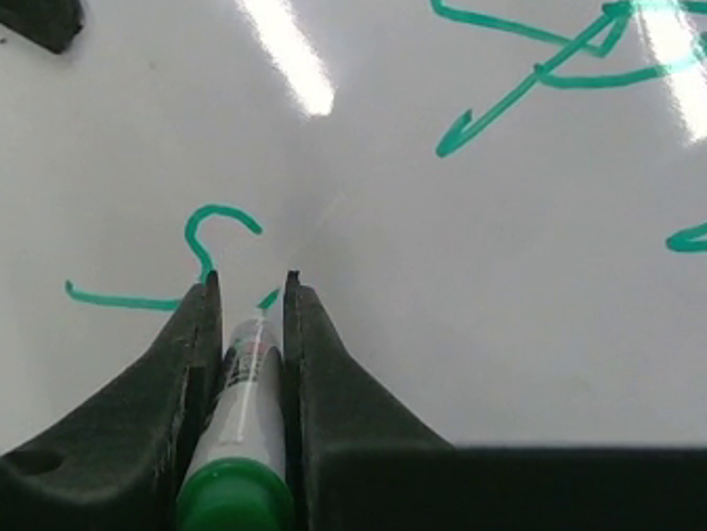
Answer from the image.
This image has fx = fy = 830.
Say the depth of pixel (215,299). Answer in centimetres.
roughly 14.4 centimetres

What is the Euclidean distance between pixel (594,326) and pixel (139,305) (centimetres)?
roughly 11.2 centimetres

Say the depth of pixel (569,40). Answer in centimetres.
roughly 18.3 centimetres

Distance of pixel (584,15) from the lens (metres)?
roughly 0.181 metres

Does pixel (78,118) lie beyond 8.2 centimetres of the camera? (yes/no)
yes

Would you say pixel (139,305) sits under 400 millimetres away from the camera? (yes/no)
yes

